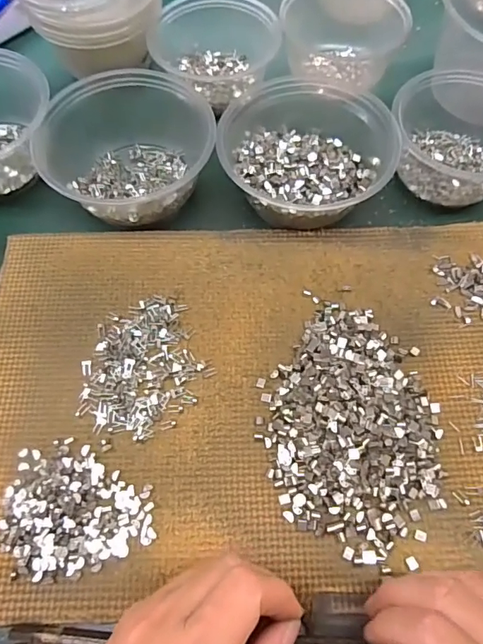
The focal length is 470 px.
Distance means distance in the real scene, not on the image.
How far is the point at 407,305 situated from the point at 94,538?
0.262m

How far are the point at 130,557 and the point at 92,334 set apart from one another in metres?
0.149

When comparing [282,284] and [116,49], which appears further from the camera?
[116,49]

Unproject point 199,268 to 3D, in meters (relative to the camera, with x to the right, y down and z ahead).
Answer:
(-0.033, -0.041, 0.365)

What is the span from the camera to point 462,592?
0.220 m

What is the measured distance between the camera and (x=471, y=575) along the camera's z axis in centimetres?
23.5

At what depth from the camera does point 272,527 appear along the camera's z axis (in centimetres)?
28.3

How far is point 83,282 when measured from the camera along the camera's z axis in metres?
0.357

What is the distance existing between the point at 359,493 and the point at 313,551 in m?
0.044

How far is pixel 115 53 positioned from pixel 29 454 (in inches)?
14.20

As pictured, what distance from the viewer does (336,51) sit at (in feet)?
1.531

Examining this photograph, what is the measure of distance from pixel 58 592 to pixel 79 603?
0.013 meters

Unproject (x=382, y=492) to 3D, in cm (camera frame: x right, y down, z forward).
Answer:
(8.7, 10.5, 29.0)

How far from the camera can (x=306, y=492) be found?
28.8cm

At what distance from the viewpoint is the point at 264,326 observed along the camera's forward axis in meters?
0.342

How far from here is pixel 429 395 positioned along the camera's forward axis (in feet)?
1.051

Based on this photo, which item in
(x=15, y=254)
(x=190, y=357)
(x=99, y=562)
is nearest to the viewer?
(x=99, y=562)

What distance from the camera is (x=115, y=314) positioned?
344mm

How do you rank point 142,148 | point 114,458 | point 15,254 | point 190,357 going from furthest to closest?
point 142,148 > point 15,254 > point 190,357 > point 114,458

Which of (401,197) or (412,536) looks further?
(401,197)

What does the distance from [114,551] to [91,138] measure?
1.050ft

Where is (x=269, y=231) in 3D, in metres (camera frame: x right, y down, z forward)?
(0.022, -0.073, 0.378)

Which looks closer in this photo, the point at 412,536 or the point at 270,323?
the point at 412,536
